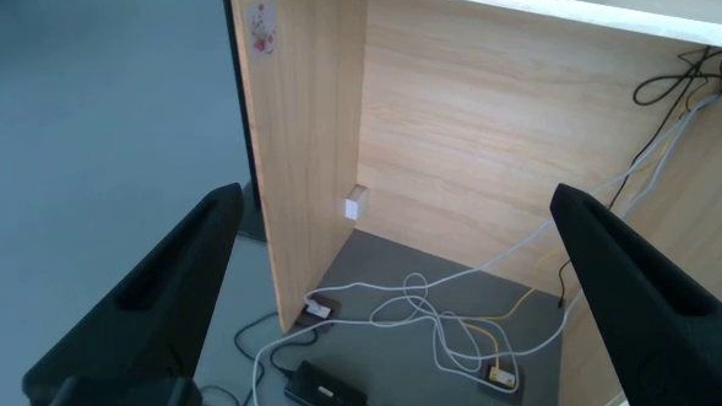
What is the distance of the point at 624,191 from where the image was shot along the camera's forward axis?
37.09 inches

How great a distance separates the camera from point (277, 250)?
0.901 m

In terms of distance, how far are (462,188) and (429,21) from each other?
0.442 m

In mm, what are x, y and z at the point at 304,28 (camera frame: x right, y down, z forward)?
(-97, -299, 714)

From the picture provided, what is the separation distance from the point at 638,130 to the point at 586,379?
56.2cm

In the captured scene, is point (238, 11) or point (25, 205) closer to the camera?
point (238, 11)

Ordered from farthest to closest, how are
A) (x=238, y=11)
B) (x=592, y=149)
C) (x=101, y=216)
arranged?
(x=101, y=216), (x=592, y=149), (x=238, y=11)

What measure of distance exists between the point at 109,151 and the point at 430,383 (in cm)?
151.5

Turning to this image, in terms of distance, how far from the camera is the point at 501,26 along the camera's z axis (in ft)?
2.783

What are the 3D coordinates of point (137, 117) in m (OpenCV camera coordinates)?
(-0.983, -0.376, 1.829)

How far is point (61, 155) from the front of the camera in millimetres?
1659

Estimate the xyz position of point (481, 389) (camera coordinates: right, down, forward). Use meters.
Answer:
(0.309, 0.482, 1.034)

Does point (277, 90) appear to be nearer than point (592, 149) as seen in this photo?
Yes

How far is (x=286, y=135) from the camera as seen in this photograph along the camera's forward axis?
0.770 meters

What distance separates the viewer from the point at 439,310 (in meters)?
1.174

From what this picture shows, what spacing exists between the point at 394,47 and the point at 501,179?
43.2cm

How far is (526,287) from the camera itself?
4.028ft

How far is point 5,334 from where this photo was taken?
3.712ft

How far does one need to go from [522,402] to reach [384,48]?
94.0 centimetres

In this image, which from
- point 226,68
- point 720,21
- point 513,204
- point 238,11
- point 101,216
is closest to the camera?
point 720,21

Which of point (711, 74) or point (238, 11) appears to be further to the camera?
point (711, 74)

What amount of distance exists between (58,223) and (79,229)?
3.44 inches

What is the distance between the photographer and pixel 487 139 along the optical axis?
3.312ft
